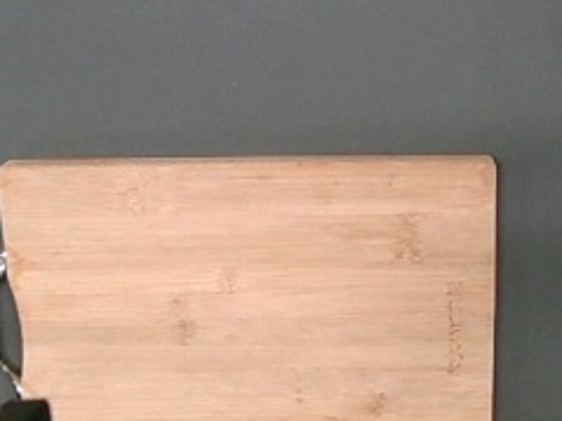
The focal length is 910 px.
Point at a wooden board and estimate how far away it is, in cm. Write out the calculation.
Pixel: (241, 323)
Opposite edges: (22, 321), (492, 321)
Apparent size = 492 − 22 = 470 px
Real size ≈ 32.4 cm
Depth = focal length × real size ÷ apparent size = 910 × 32.4 ÷ 470 = 62.7 cm
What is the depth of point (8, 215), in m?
0.61
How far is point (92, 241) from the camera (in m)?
0.61
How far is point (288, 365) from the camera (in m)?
0.63
